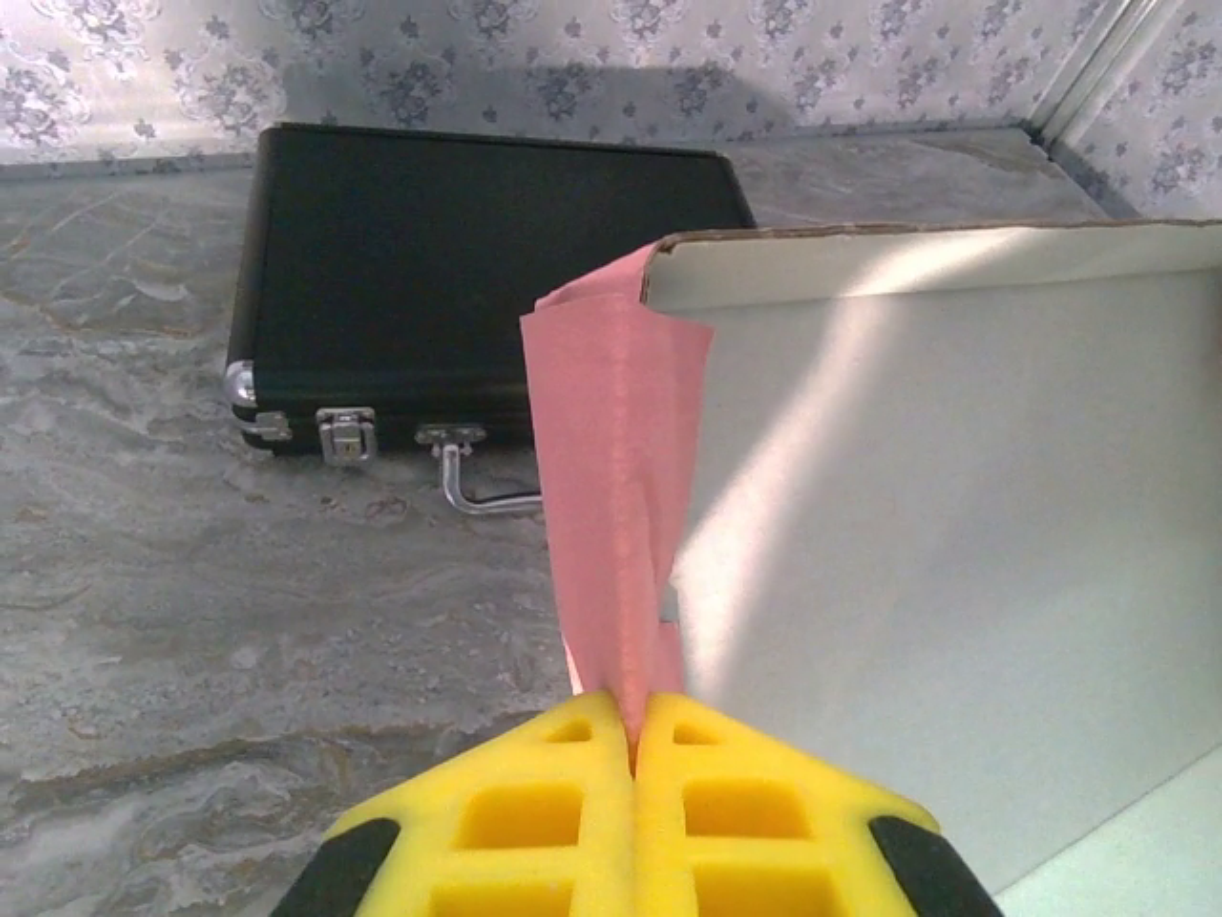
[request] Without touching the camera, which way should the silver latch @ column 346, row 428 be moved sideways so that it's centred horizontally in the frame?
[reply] right
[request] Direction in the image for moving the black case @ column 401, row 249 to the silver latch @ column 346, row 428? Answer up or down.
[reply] down
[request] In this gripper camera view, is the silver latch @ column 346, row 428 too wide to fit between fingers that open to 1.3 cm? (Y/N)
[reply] Y
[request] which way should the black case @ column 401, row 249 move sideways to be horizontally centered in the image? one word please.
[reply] right
